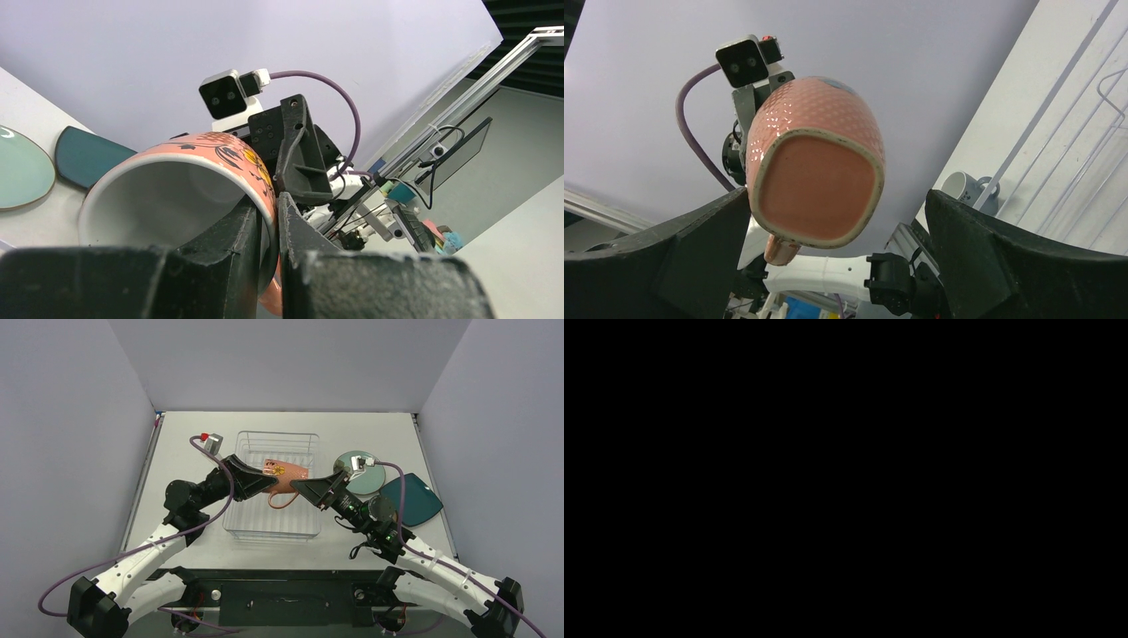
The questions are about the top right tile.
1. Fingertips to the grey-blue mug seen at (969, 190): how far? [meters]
I'd put it at 0.404 meters.
